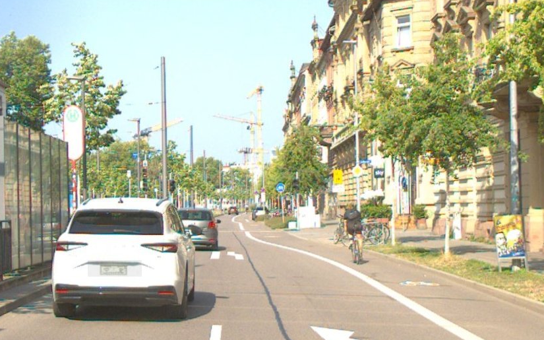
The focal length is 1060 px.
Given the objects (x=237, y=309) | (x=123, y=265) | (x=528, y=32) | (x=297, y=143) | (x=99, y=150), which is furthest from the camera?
(x=297, y=143)

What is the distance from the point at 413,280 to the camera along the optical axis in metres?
22.7

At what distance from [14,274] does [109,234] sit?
635cm

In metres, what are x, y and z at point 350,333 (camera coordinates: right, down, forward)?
(0.96, 1.92, 13.20)

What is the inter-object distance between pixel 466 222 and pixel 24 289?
26954mm

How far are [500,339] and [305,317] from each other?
3029 millimetres

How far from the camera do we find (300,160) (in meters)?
78.4

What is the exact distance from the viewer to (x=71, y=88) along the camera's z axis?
3098cm

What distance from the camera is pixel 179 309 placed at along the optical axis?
1348 cm

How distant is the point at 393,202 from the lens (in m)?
64.0

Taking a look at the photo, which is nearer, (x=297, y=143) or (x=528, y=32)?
(x=528, y=32)

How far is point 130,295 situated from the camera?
1302 centimetres

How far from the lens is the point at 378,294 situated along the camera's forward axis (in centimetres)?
1935

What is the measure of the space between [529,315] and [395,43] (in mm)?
48802

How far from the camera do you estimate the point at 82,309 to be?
13.4m

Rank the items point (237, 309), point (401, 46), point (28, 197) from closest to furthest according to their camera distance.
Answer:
point (237, 309) → point (28, 197) → point (401, 46)

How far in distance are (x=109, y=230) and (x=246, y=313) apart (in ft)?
9.72

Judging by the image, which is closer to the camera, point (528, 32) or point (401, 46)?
point (528, 32)

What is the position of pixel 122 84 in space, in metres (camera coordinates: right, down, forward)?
(-4.39, -2.40, 31.21)

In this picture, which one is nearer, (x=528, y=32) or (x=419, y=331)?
(x=419, y=331)

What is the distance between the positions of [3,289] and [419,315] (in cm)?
651

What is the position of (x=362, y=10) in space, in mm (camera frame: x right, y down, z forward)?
(6065, -10271, 72989)

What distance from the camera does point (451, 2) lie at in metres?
43.5
